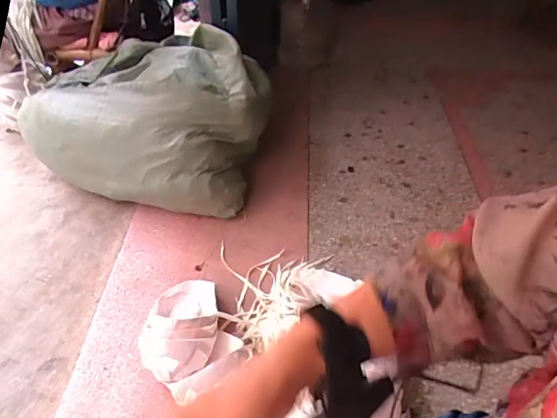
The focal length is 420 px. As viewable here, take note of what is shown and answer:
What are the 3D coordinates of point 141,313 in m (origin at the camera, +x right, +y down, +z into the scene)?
(-0.329, 0.253, 1.019)

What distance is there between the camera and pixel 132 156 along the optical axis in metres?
1.106

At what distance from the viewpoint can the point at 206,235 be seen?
118.0 cm

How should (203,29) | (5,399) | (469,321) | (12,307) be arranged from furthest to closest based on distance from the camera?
1. (203,29)
2. (12,307)
3. (5,399)
4. (469,321)

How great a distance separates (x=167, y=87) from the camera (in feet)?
3.464

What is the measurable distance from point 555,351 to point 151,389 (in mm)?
818

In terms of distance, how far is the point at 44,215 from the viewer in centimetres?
127.9

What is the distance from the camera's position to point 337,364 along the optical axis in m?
0.299

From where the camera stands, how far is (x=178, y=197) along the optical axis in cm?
113.7

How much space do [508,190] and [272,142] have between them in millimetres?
865

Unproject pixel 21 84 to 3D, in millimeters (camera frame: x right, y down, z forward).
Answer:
(-836, -403, 1374)

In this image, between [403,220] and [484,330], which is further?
[403,220]

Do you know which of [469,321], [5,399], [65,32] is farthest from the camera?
[65,32]

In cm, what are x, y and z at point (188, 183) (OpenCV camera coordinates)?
(-23.5, -6.6, 109.8)

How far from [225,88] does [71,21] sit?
2.200ft

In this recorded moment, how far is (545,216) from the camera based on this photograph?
269 mm

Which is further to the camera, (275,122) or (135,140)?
(275,122)

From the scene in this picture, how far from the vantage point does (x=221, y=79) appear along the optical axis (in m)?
1.129

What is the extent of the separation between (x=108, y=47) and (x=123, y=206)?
1.889 feet

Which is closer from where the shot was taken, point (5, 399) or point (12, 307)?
point (5, 399)

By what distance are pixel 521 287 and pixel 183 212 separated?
1.022 metres

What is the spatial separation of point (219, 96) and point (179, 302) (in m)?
0.527

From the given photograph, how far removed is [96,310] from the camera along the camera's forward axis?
102.8cm
